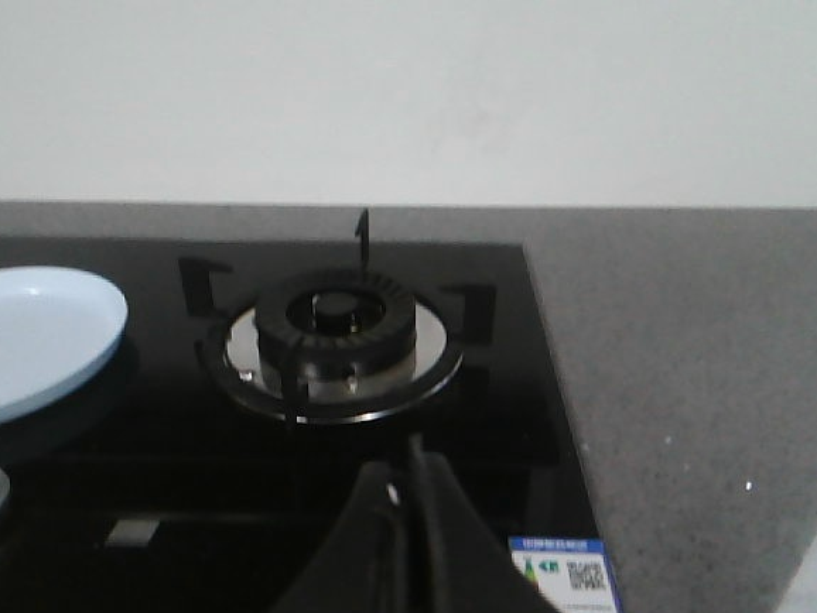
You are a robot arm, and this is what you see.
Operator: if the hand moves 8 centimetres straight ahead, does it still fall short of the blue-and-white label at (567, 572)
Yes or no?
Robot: Yes
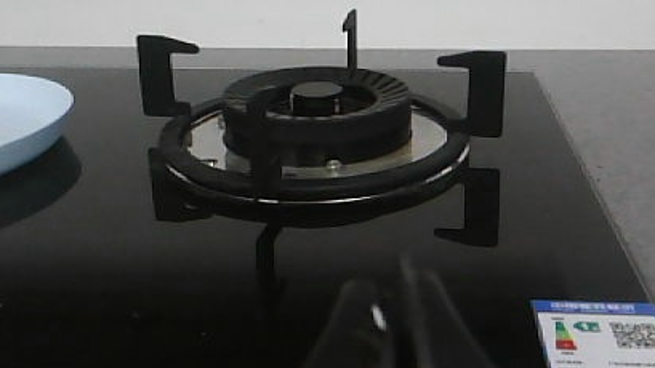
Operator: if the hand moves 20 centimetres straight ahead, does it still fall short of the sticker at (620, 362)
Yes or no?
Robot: No
